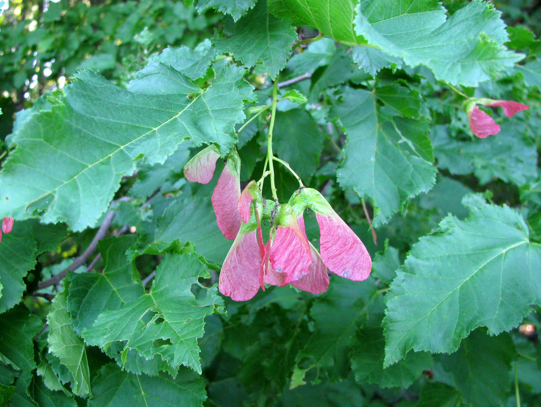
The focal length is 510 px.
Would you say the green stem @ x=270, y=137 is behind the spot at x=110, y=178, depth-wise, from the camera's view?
yes
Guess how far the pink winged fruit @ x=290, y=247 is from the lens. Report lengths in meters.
about 0.132 meters
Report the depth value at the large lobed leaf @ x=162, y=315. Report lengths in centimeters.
about 15.0 centimeters
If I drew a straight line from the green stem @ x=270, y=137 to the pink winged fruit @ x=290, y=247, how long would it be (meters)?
about 0.037 meters
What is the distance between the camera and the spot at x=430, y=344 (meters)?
about 0.163 meters
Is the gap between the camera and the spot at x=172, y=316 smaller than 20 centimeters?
yes
